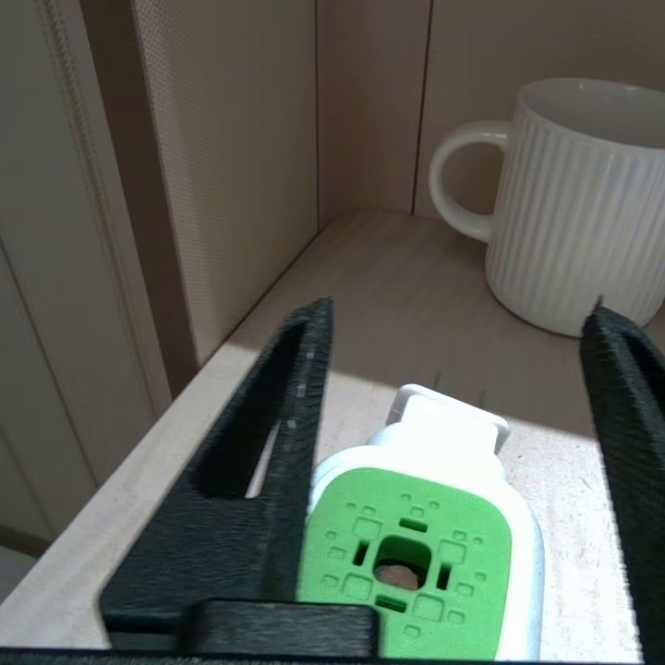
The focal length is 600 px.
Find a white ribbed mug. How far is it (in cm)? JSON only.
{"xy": [615, 149], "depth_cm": 23.8}
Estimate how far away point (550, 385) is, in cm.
26.2
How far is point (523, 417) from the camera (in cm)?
24.5
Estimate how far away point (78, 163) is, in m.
0.481
